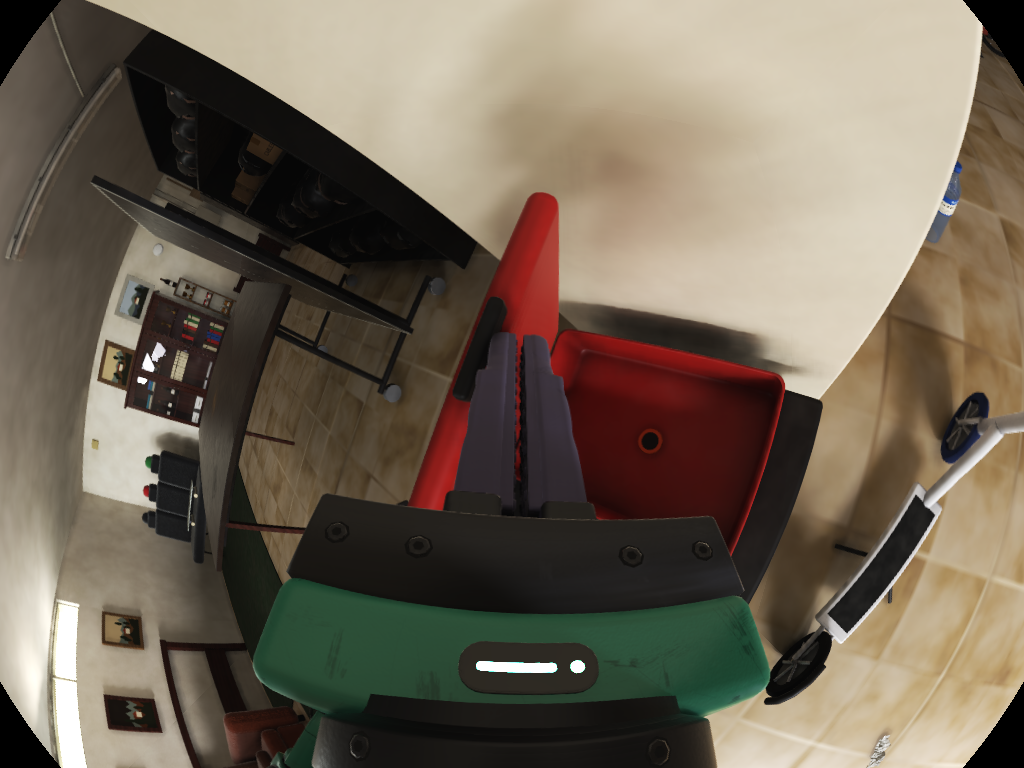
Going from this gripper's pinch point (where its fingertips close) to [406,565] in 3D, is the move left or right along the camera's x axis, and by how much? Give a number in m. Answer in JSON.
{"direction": "left", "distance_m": 0.020}

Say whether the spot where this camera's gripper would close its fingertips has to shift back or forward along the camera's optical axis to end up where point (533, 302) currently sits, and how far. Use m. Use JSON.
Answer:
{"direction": "forward", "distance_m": 0.043}

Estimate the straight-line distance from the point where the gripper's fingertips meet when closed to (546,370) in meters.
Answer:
0.037

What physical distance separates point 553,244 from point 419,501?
0.542ft

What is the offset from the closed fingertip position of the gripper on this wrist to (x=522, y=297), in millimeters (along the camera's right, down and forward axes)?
(2, -28, 11)

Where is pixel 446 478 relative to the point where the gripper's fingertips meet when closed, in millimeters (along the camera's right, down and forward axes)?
(-35, 62, 0)

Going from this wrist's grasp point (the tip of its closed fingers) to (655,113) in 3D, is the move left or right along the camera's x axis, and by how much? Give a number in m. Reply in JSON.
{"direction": "right", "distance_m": 0.071}

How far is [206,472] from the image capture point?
4.236 feet

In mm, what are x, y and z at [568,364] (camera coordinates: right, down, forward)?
(77, -27, 481)

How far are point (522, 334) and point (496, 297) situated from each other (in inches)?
2.27

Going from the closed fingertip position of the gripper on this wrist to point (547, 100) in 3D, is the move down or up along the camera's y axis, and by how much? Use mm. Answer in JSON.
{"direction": "up", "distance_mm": 144}

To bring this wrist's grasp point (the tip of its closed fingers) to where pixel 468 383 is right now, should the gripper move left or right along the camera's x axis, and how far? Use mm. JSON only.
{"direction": "left", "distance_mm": 22}

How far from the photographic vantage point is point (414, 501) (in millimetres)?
167

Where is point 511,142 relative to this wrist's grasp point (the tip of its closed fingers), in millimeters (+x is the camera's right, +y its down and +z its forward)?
(-3, -149, 39)

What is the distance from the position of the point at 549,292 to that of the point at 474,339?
12.3cm

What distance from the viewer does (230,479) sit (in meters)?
0.947

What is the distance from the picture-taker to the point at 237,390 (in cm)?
107.0

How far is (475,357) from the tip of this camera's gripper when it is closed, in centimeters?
2.3

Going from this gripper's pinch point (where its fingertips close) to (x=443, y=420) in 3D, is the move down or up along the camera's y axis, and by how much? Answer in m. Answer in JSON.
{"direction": "down", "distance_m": 0.034}

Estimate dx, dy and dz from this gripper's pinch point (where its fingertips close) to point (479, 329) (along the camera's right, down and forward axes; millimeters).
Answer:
(-17, -8, -11)
